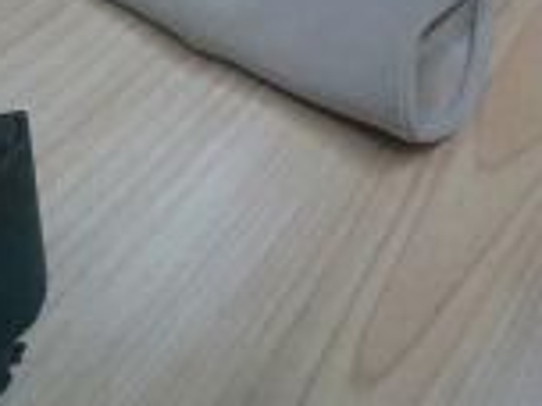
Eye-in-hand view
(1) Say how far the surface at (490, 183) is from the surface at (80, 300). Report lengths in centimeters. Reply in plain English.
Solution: It's about 8.8 cm.
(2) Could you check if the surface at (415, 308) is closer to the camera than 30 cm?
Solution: yes
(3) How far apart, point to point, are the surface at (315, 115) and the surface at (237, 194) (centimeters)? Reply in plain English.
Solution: About 2.9 cm, straight-line.
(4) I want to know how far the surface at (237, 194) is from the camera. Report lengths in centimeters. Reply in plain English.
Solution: About 16.2 cm from the camera.
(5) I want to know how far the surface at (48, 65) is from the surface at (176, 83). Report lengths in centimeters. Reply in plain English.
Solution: ~3.0 cm
